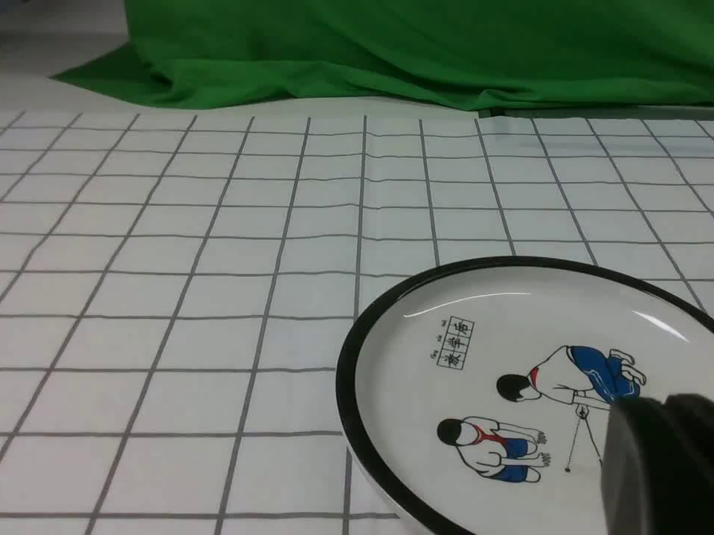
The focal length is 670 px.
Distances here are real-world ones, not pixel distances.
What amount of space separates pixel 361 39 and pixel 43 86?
0.290m

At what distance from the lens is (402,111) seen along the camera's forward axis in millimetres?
593

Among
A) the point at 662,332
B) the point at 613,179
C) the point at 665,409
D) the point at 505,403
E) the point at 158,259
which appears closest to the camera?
the point at 665,409

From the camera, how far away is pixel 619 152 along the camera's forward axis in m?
0.525

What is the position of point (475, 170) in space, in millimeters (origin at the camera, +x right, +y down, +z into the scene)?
(89, -73, 499)

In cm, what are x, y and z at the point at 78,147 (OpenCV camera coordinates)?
(-21.0, -9.1, 52.7)

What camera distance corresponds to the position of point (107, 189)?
1.555 ft

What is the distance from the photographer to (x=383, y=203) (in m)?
0.459

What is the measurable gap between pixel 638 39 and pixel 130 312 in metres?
0.481

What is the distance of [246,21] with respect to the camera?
613mm

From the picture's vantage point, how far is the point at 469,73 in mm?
608

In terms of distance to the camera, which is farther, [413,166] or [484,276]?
[413,166]

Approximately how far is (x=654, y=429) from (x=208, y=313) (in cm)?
28.9

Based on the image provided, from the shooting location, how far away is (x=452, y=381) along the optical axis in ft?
1.007

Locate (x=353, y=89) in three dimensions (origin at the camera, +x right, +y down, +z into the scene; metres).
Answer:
(-0.003, -0.164, 0.621)

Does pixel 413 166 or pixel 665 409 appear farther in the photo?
pixel 413 166

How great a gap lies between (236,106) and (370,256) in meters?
0.262

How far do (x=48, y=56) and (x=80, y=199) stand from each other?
1.032 ft

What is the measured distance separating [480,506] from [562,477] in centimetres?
3.8

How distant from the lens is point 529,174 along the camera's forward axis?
494 millimetres

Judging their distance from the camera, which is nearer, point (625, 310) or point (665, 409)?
point (665, 409)

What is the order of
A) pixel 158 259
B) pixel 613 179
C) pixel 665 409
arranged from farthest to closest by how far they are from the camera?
pixel 613 179, pixel 158 259, pixel 665 409

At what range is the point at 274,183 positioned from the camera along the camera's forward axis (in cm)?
48.3
